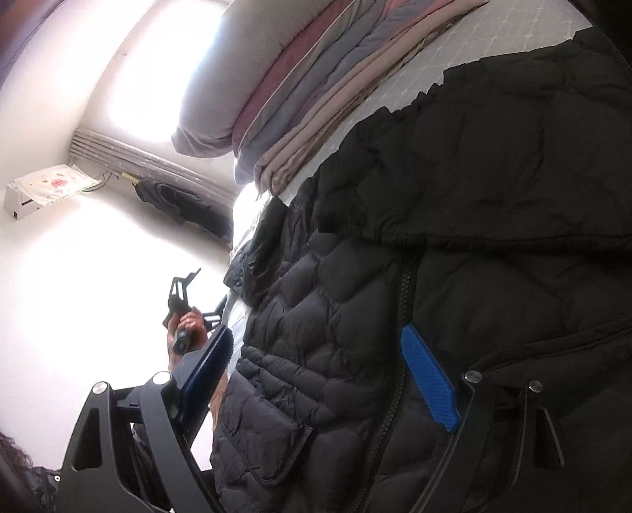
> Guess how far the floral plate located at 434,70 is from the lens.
There isn't a floral plate in this view.
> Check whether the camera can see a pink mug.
No
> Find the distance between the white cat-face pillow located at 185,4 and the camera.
I can't tell, because I don't see any white cat-face pillow.
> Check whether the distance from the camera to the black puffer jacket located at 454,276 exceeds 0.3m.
No
